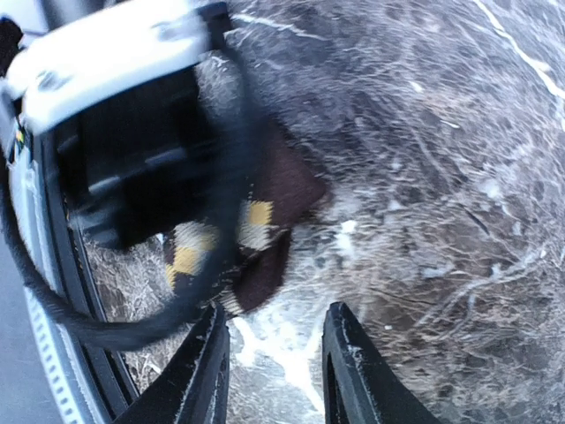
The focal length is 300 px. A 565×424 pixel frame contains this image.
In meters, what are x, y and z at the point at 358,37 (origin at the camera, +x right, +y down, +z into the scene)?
(0.055, -0.113, 0.167)

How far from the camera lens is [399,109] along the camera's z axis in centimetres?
14.8

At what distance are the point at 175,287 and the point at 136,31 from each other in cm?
11.4

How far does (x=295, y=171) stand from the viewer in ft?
0.504

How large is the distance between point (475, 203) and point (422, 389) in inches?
3.64

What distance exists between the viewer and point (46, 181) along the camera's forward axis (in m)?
0.272

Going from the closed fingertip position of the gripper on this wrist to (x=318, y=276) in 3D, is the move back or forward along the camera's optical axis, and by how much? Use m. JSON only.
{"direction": "forward", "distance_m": 0.065}

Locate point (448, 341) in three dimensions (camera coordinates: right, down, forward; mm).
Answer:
(81, 59, 115)

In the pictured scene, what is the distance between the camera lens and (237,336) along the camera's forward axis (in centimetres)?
15.4

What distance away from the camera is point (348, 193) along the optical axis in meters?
0.149

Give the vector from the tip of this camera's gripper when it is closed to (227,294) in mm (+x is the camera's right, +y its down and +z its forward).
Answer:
(-24, 11, 67)

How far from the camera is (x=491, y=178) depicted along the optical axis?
4.84 inches

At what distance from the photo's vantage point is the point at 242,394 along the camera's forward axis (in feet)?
0.475

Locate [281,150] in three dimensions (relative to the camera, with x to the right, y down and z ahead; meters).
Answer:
(0.004, -0.034, 0.161)

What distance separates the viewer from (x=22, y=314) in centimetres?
24.1

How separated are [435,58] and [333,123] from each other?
77mm

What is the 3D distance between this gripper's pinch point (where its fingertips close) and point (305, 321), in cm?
6.8

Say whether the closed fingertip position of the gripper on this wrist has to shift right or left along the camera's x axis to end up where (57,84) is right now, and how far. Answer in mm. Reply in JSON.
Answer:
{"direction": "left", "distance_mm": 43}

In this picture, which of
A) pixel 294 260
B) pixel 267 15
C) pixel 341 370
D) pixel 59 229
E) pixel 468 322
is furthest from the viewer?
pixel 59 229

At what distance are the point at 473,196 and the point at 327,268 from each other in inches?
3.21

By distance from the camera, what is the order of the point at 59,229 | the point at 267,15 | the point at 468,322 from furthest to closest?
the point at 59,229 > the point at 267,15 > the point at 468,322

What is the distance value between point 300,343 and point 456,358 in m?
0.077

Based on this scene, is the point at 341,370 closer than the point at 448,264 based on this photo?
Yes

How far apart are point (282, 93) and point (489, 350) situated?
18.2 cm

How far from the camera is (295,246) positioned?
6.05 inches

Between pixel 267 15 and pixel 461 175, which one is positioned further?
pixel 267 15
